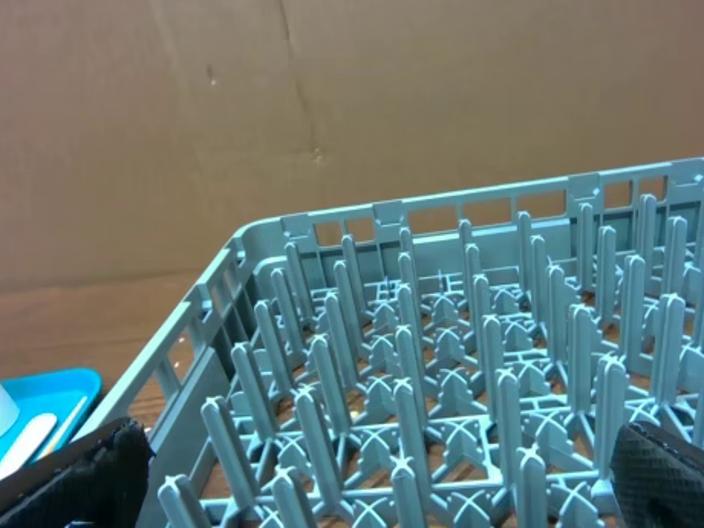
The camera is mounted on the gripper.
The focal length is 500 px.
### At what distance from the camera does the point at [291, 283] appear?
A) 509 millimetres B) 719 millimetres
A) 509 millimetres

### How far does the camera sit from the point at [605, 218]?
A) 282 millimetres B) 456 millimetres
B) 456 millimetres

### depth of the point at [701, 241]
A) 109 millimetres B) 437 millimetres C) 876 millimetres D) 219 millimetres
B) 437 millimetres

